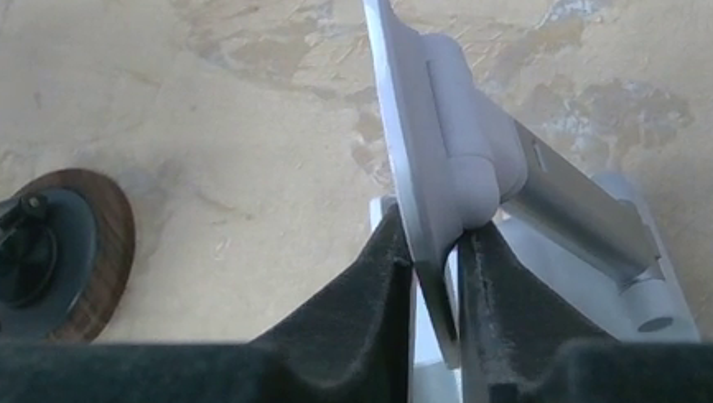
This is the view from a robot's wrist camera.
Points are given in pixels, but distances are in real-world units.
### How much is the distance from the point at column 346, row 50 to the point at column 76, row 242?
Straight line: 5.5 in.

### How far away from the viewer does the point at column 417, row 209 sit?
It's 4.6 in away.

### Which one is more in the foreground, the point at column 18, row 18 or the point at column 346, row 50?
I'd say the point at column 346, row 50.

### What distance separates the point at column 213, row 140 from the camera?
I'd estimate 12.6 in.

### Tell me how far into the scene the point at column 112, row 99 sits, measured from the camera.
Roughly 14.2 in.

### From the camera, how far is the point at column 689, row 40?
It's 9.2 in away.

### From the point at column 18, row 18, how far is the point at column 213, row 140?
Straight line: 7.1 in.

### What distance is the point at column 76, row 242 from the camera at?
That's 12.6 in.

